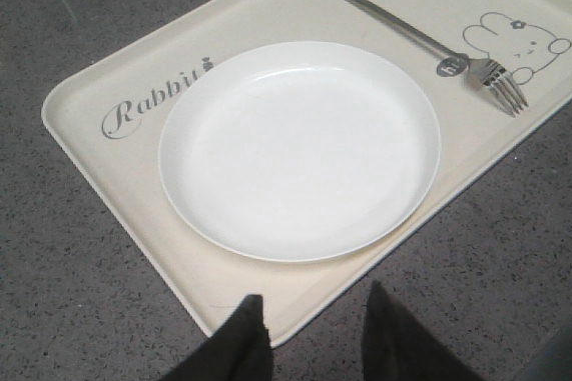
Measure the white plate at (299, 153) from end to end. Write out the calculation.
Real span ≈ 18.2 cm
Edge pixels: (159, 152), (439, 152)
Span in the image = 439 - 159 = 280 px
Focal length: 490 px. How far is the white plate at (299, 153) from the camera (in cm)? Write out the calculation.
Depth = focal length × real span / span in the image = 490 × 18.2 / 280 = 31.9 cm
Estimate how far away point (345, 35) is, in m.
0.403
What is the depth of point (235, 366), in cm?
8.5
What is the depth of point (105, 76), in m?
0.386
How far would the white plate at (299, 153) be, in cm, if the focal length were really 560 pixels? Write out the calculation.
Depth = focal length × real span / span in the image = 560 × 18.2 / 280 = 36.4 cm
